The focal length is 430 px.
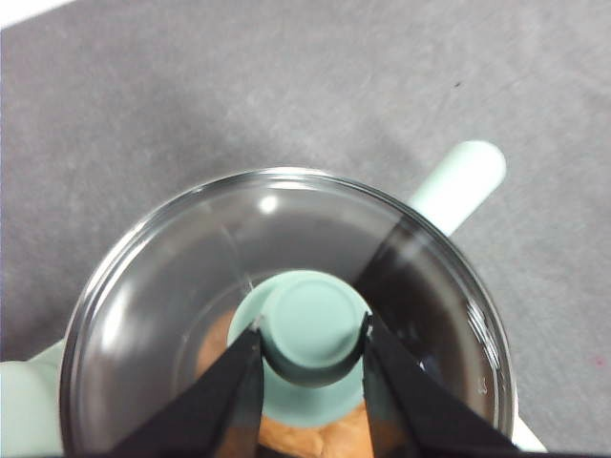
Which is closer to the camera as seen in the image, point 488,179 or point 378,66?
point 488,179

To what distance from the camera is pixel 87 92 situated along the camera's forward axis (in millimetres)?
376

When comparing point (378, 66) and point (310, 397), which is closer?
point (310, 397)

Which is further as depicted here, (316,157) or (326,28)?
(326,28)

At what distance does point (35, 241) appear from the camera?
0.321m

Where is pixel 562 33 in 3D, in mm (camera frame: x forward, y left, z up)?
(445, -256, 201)

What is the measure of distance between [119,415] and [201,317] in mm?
45

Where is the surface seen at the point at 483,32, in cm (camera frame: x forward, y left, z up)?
(43.8, -17.2, 19.8)

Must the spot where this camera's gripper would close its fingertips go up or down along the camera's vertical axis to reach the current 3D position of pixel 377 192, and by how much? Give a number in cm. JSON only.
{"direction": "up", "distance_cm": 4.6}

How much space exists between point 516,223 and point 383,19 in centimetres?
24.1

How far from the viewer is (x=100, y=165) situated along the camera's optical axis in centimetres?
34.9

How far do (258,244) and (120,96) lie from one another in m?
0.265

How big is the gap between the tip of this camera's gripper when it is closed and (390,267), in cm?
7.4

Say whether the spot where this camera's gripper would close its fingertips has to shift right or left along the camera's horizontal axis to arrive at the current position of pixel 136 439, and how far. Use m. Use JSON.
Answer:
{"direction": "left", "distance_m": 0.030}

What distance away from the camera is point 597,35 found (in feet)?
1.467

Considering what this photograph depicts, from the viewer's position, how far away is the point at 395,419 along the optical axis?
0.078m

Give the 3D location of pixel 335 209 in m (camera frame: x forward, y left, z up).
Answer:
(0.191, -0.010, 0.009)

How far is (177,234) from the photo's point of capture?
0.179 m

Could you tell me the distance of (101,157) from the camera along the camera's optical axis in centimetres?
35.2

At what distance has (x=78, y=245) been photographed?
1.057ft

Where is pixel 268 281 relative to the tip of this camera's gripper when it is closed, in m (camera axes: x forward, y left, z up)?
(0.014, 0.015, 0.013)

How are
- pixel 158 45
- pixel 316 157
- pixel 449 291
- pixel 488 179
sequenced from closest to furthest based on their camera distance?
pixel 449 291 < pixel 488 179 < pixel 316 157 < pixel 158 45

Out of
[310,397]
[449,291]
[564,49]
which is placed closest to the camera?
[310,397]

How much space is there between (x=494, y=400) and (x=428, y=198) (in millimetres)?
100

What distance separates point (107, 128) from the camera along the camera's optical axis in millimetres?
363

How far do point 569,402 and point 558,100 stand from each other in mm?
269

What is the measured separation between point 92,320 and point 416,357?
0.126 metres
